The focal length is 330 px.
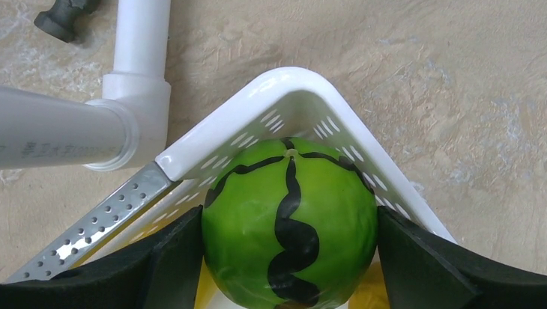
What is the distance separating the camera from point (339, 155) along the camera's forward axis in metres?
0.13

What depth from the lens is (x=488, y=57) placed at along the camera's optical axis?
7.40 inches

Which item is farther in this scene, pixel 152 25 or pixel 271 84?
pixel 152 25

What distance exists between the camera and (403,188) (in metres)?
0.11

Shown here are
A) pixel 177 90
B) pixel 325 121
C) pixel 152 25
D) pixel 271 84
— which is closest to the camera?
pixel 271 84

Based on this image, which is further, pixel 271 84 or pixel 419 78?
pixel 419 78

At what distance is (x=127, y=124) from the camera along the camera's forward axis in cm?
14.8

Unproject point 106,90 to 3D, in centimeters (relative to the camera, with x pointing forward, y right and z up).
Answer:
(16.9, -8.4, 3.2)

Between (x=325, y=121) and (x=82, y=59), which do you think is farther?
(x=82, y=59)

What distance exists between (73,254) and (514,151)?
23.2cm

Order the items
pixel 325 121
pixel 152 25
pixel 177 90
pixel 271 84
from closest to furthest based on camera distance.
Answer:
pixel 271 84, pixel 325 121, pixel 152 25, pixel 177 90

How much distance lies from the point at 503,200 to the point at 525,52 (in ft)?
0.30

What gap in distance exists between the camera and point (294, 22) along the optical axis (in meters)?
0.20

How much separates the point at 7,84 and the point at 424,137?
252mm

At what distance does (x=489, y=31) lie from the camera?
0.616 feet

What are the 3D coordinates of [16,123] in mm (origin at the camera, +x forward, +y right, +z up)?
(92, -69, 8)

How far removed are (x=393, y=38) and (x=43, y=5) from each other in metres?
0.21

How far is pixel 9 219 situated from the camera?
207 millimetres

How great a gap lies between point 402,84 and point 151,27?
0.14m

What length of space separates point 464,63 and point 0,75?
0.28 metres

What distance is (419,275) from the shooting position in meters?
0.10

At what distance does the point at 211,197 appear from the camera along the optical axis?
0.417ft

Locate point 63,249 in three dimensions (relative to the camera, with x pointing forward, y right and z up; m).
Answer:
(0.118, -0.074, -0.034)
